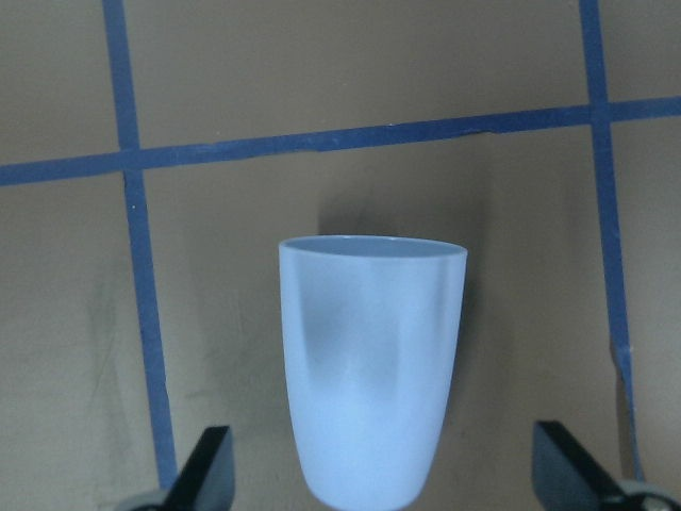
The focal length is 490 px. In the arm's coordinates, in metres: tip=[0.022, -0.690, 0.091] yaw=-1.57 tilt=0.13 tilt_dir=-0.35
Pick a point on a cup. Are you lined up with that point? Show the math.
Cup: pixel (372, 361)
Spot straight below the gripper: (371, 411)
Gap right in the picture ~ 0.001 m
Gap up in the picture ~ 0.019 m
Picture right, in the arm's axes = (cos(yaw), sin(yaw)) = (cos(-1.57), sin(-1.57)) = (0.001, -1.000)
Picture up, in the arm's axes = (-sin(yaw), cos(yaw)) = (1.000, 0.001)
Move = gap right * picture right + gap up * picture up = 0.001 * (0.001, -1.000) + 0.019 * (1.000, 0.001) = (0.019, -0.001) m
Target = tip + move = (0.022, -0.690) + (0.019, -0.001) = (0.041, -0.691) m
Length of the move = sqrt(0.019**2 + (-0.001)**2) = 0.019 m
Lined up (within 0.02 m)? 0.019 < 0.02, so yes
